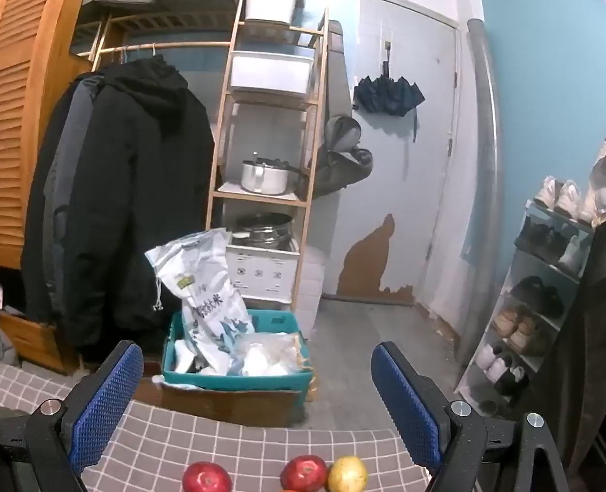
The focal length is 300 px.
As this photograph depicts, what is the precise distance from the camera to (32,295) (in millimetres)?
571

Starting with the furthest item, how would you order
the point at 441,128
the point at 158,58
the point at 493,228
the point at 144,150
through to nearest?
the point at 441,128, the point at 493,228, the point at 158,58, the point at 144,150

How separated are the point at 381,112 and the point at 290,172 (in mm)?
881

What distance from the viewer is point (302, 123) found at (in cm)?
108.5

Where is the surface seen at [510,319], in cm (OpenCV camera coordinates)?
(81.6, 26.1, 93.4)

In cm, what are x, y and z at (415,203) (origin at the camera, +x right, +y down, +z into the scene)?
(69.9, -26.4, 175.5)

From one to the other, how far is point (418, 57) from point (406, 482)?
197.5 centimetres

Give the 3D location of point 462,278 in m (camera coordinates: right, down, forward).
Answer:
(0.963, 0.174, 1.616)

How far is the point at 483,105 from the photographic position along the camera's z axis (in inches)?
52.71

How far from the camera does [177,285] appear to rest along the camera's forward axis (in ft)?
2.023

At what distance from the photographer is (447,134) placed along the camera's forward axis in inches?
64.81

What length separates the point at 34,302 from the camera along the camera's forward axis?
1.882 ft

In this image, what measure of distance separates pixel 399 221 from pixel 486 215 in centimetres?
56.8

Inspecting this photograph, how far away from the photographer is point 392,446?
0.438m

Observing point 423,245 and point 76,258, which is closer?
point 76,258

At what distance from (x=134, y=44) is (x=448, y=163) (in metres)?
1.802

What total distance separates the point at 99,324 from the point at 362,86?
5.220ft

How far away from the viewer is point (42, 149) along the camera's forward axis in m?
0.545

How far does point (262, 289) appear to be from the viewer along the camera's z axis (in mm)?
893

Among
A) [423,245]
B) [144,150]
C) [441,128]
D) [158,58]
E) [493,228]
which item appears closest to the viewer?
[144,150]

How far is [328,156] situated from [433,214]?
117.2 centimetres

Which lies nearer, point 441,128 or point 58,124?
point 58,124

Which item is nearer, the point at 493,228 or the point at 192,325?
the point at 192,325
